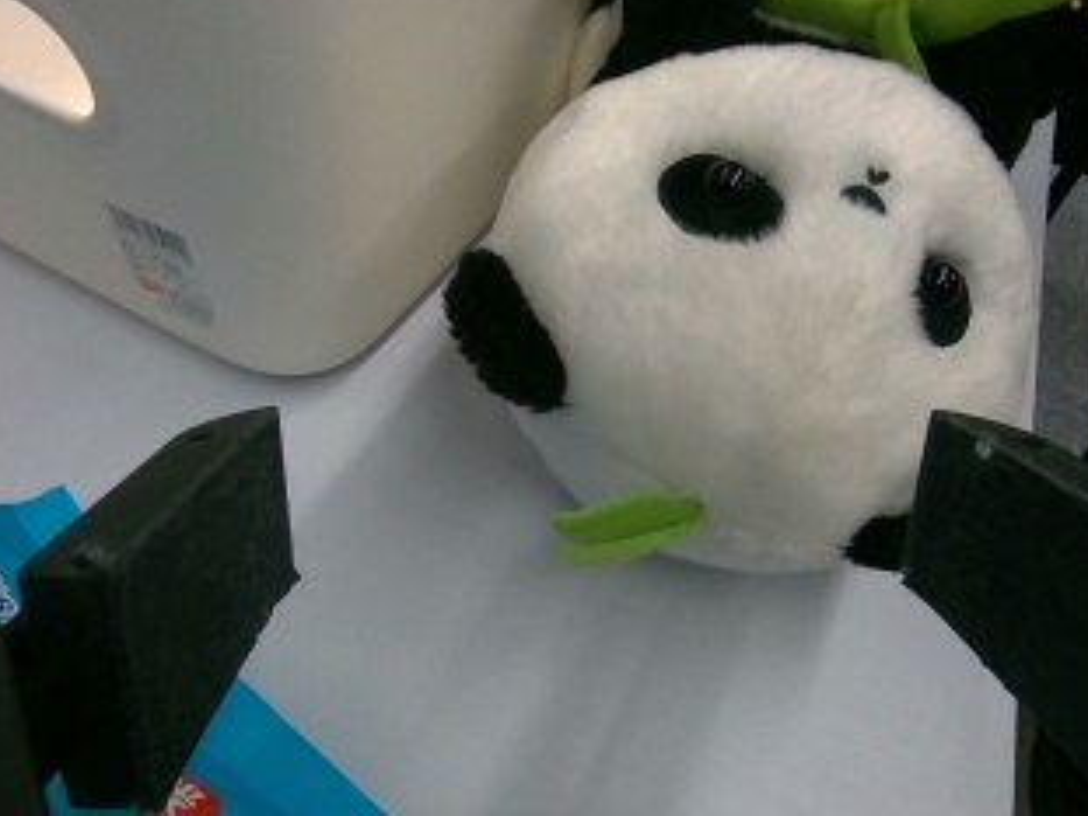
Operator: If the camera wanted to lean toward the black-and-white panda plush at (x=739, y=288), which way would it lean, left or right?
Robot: right
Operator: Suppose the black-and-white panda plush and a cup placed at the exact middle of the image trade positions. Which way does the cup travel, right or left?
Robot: right
